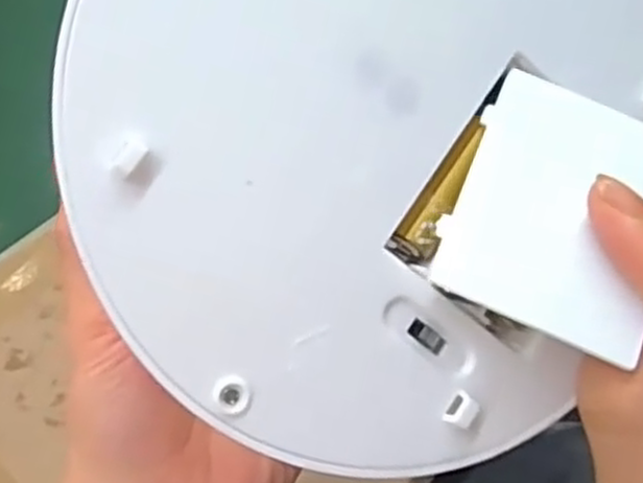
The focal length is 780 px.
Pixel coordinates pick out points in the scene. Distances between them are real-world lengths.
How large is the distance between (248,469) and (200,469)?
0.62 inches

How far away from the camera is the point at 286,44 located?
0.164 metres

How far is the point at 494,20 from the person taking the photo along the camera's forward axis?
0.179 metres

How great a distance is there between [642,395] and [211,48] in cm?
11.7

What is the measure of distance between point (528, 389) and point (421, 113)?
0.234 feet

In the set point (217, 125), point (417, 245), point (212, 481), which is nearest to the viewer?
point (217, 125)

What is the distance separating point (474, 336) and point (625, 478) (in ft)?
0.144

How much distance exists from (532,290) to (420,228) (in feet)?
0.091

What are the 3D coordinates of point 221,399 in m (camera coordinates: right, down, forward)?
(-0.021, 0.032, 0.163)

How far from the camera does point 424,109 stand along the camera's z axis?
0.570 feet

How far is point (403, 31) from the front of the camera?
171mm

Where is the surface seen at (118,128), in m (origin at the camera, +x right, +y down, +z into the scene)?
(-0.040, -0.022, 0.150)

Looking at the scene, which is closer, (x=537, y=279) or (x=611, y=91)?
(x=537, y=279)

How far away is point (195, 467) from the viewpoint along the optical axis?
26.2cm

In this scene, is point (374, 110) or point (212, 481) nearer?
point (374, 110)

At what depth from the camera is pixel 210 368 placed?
163mm

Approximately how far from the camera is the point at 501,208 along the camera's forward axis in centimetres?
17.5

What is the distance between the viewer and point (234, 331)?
16.4cm

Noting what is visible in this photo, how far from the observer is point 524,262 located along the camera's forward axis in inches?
6.83

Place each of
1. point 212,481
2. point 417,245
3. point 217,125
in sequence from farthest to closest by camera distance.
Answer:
1. point 212,481
2. point 417,245
3. point 217,125

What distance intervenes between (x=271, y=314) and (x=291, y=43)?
5.8cm

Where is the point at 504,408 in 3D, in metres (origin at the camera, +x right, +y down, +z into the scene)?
(0.043, 0.039, 0.190)
